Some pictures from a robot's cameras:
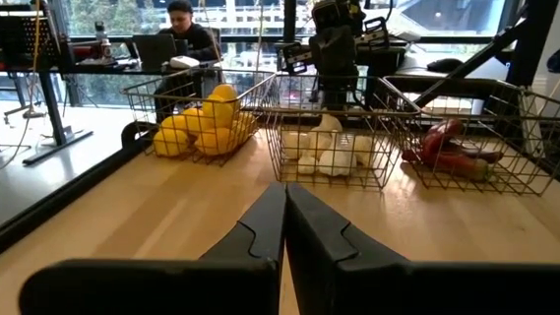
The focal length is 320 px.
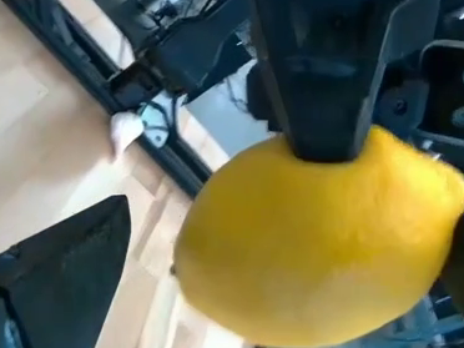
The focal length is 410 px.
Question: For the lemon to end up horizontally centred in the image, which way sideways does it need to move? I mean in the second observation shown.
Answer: left

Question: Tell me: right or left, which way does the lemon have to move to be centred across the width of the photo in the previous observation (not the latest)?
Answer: right

